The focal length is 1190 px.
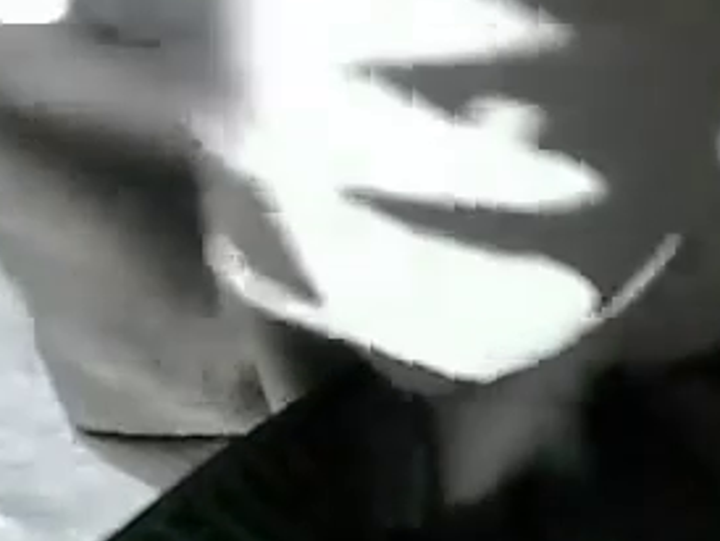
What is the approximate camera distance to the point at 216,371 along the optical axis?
0.421ft

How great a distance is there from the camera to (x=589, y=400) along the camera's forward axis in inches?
4.93

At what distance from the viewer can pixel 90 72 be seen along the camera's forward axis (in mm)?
113

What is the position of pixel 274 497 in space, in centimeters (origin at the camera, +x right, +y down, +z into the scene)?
(-0.7, 2.0, 10.8)

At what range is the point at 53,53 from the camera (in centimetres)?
11.2

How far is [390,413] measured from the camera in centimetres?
12.3

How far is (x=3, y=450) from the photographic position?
0.458 ft

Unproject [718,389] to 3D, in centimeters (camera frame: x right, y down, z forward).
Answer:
(3.9, 1.3, 12.9)

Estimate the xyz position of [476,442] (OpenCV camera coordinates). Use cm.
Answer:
(1.2, 1.8, 12.3)

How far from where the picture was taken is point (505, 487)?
12.3 cm

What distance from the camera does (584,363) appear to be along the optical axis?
4.93 inches

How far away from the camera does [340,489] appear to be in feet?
0.365
